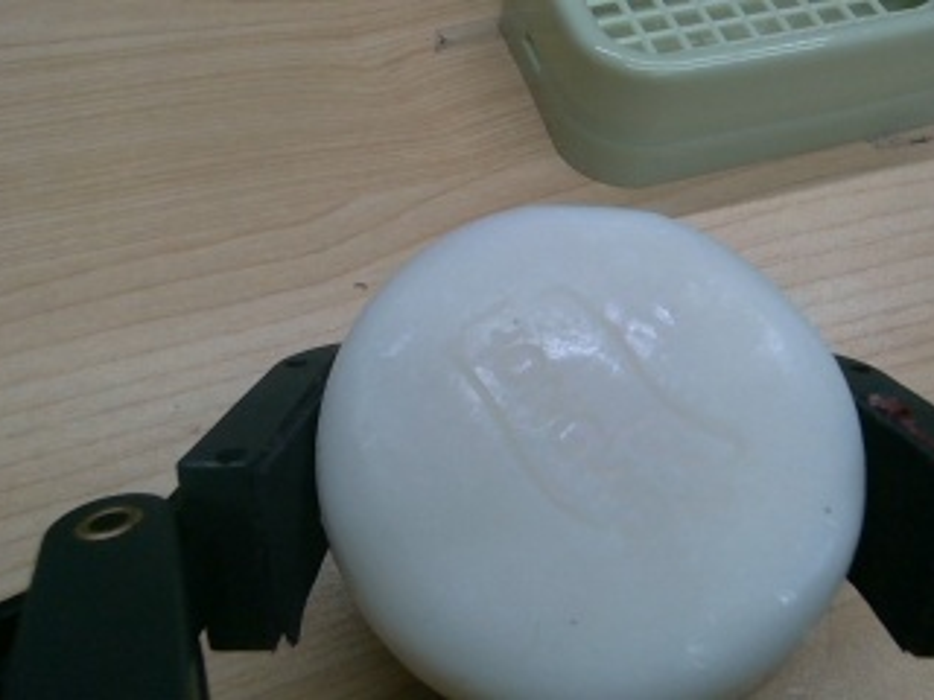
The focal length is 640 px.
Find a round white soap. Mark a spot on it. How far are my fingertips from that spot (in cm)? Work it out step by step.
Where the fingertips would meet: at (559, 392), depth: about 11.4 cm
Round white soap: at (593, 476), depth: about 6.7 cm
Ahead = object depth - fingertip depth = 6.7 - 11.4 = -4.7 cm
Right of the fingertips: about 0.0 cm
Down from the fingertips: about 0.6 cm
Straight-line distance = sqrt(ahead^2 + right^2 + down^2) = sqrt((-4.7)^2 + 0.0^2 + 0.6^2) = 4.7 cm
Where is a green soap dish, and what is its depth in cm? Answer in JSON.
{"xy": [687, 88], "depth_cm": 14.0}
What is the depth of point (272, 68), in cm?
18.0
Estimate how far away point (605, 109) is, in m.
0.146
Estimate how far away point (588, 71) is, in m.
0.142
